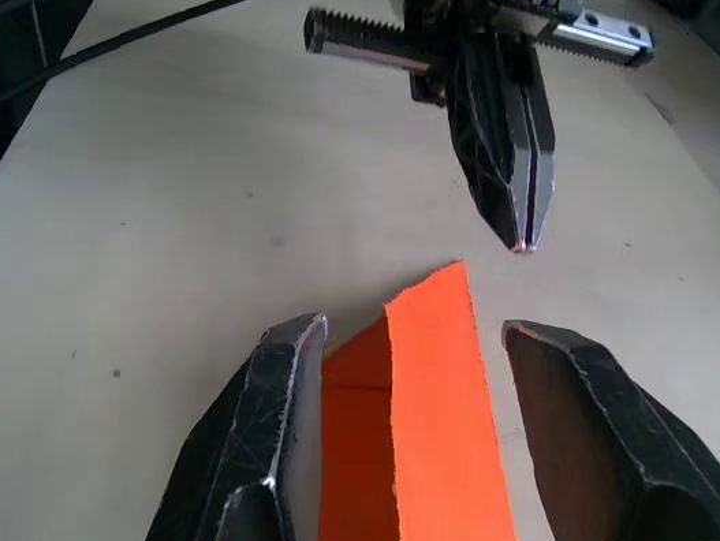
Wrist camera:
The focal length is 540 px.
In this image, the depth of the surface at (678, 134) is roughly 38.0 centimetres.
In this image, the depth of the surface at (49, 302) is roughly 18.2 centimetres.
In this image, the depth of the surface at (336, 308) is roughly 20.6 centimetres.
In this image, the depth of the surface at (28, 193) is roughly 20.9 centimetres.
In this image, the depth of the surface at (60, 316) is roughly 17.9 centimetres.
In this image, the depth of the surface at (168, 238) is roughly 21.1 centimetres.
